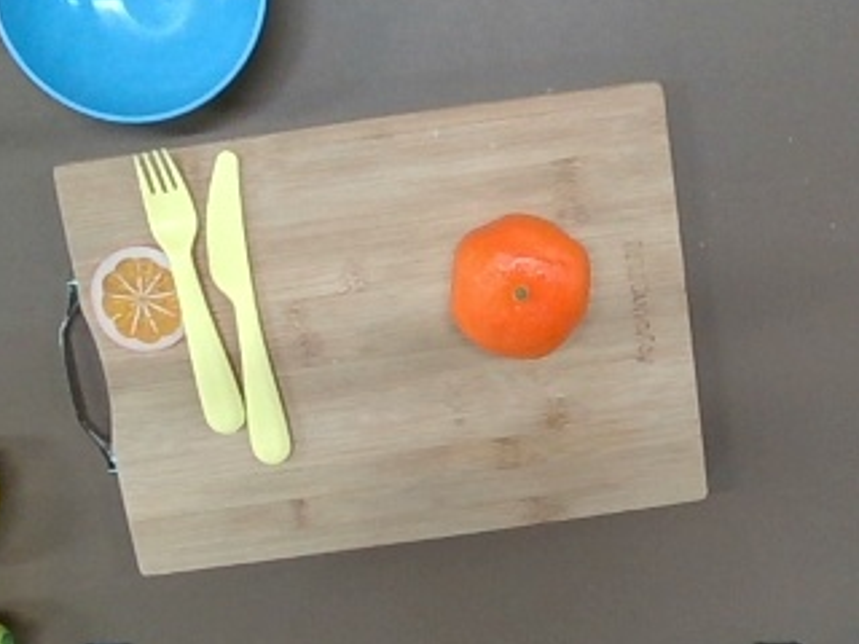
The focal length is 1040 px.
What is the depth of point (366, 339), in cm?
57.2
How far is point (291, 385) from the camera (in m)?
0.575
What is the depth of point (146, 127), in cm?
56.3
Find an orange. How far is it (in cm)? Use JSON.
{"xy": [519, 269], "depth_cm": 51.2}
